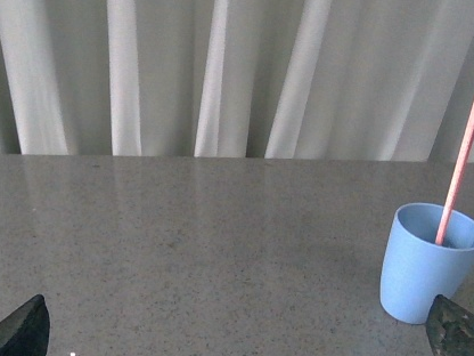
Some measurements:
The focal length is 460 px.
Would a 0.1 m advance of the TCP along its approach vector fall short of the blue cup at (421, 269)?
Yep
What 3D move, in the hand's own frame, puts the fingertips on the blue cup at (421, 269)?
Go 20 cm to the right, 17 cm down and 25 cm forward.
